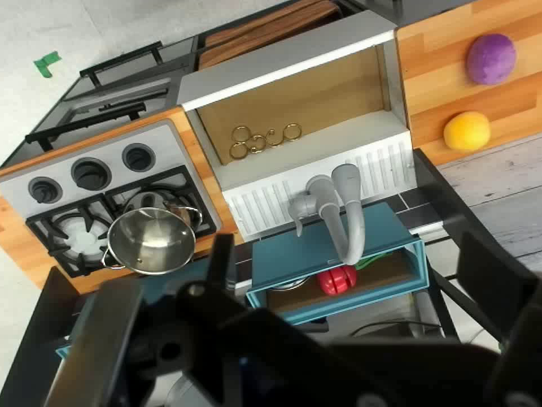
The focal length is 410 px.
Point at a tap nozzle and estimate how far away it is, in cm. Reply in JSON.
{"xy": [332, 221], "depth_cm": 62.3}
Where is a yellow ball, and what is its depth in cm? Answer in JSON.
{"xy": [467, 131], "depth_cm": 63.7}
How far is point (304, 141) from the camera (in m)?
0.744
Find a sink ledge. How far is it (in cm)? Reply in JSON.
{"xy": [386, 167], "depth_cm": 69.4}
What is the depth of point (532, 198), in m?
0.599
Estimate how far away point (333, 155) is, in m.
0.681
